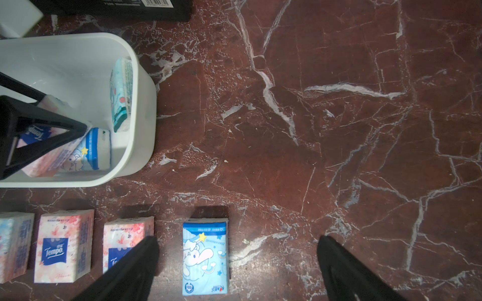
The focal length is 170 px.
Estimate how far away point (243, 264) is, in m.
0.22
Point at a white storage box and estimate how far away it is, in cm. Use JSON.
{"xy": [64, 65], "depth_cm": 23.7}
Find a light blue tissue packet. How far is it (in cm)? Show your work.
Location: (204, 236)
Opposite edges: (183, 257), (227, 257)
Size in pixels = 227 - 183 = 44 px
Physical size ≈ 5.2 cm
Distance = focal length × physical size / size in pixels = 170 × 5.2 / 44 = 20.1 cm
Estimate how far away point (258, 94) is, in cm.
24.3
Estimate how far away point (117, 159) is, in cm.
24.0
